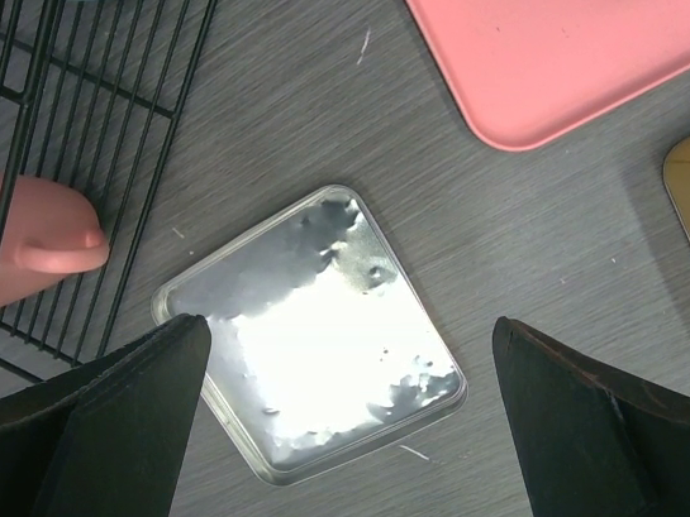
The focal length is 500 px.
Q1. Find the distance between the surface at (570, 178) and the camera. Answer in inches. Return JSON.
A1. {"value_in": 12.4}

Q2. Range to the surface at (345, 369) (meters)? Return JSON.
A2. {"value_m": 0.371}

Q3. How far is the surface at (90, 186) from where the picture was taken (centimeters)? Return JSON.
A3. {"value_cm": 37.2}

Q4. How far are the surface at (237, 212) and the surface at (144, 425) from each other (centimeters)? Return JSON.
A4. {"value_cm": 26.6}

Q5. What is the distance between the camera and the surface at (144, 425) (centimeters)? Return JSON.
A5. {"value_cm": 10.5}

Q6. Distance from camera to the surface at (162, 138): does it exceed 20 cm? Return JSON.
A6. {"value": true}

